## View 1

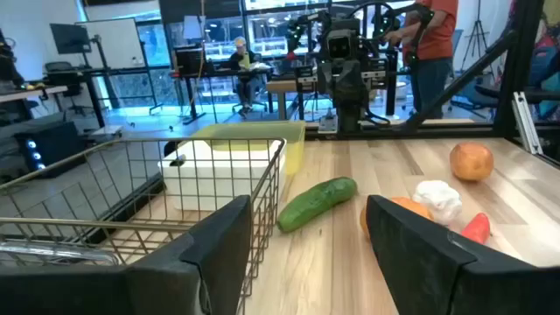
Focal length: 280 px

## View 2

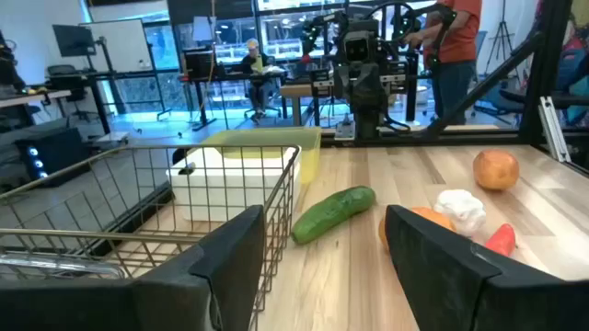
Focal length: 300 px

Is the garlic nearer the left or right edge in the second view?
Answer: Right
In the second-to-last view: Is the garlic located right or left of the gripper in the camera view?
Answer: Right
